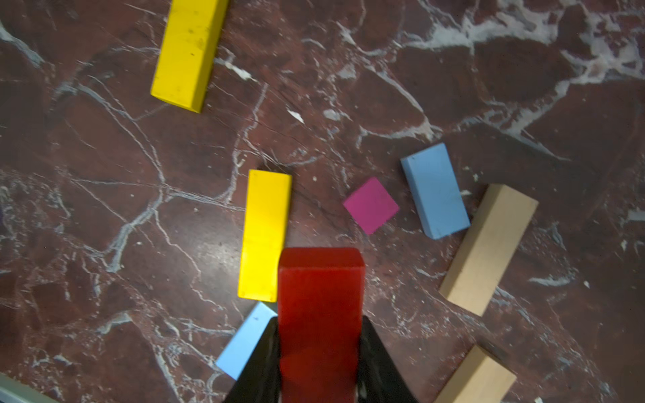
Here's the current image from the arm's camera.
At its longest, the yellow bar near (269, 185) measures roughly 9.0 cm.
